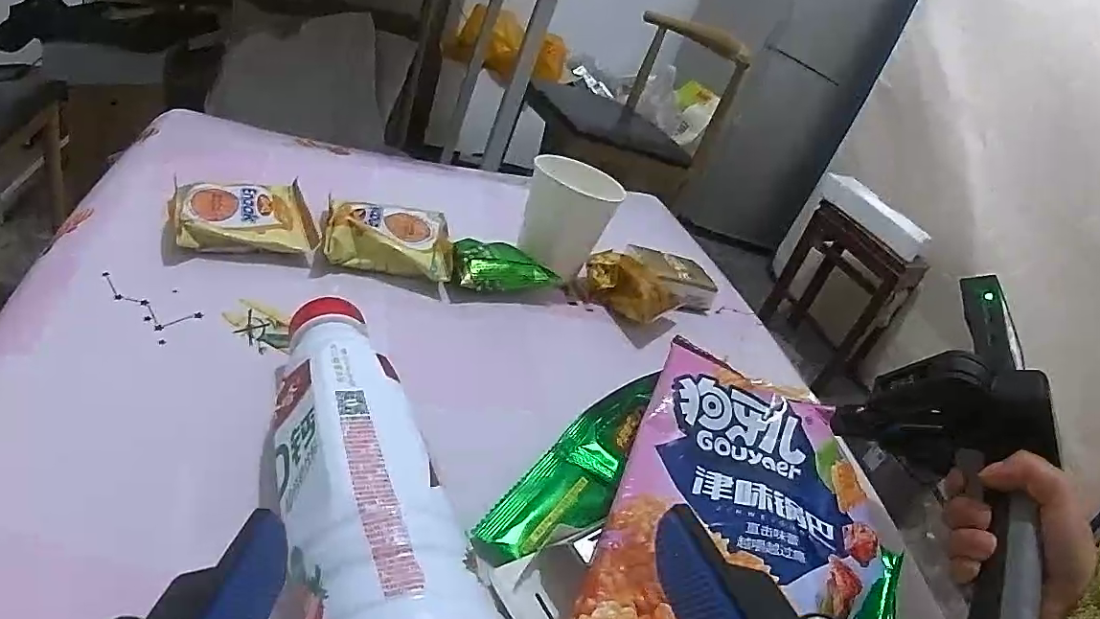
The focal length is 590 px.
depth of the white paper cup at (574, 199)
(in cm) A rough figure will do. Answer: 39cm
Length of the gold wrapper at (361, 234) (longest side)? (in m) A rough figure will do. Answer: 0.09m
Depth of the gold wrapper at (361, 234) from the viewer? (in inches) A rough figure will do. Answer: 15in
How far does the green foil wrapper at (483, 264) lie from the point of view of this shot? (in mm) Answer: 390mm
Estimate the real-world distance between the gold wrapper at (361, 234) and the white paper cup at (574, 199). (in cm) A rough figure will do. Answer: 15cm
